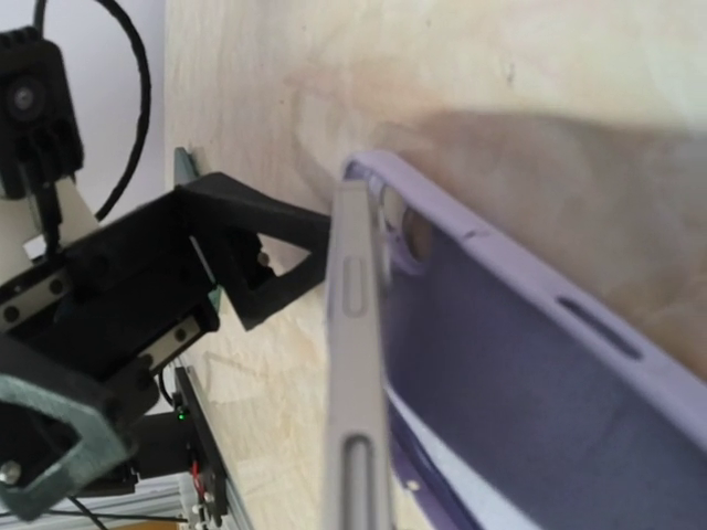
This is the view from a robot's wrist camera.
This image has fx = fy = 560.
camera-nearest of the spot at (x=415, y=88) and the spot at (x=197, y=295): the spot at (x=415, y=88)
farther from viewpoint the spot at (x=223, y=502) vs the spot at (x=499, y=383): the spot at (x=223, y=502)
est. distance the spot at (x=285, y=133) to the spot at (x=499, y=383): 158 millimetres
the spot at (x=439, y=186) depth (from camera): 142 millimetres
